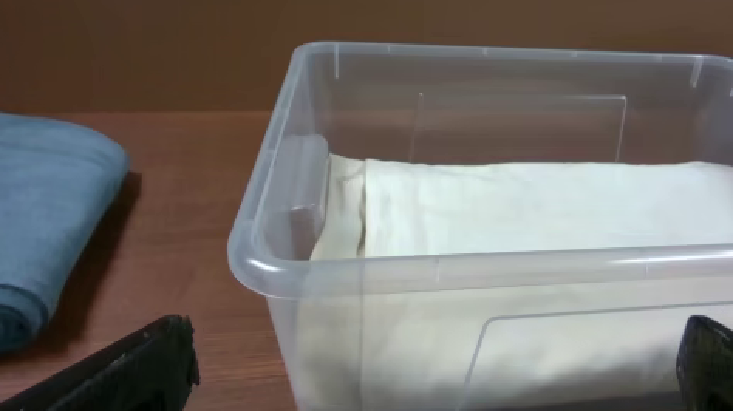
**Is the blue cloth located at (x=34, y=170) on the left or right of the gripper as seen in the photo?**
left

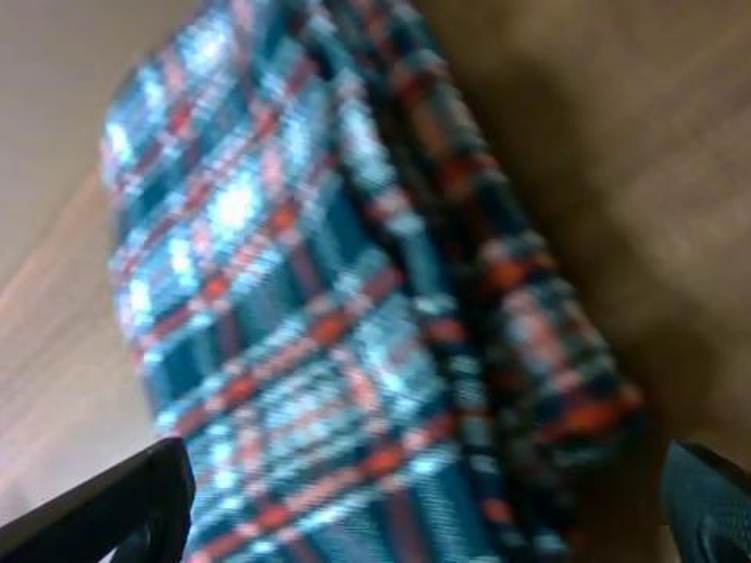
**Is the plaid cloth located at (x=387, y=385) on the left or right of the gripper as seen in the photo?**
left

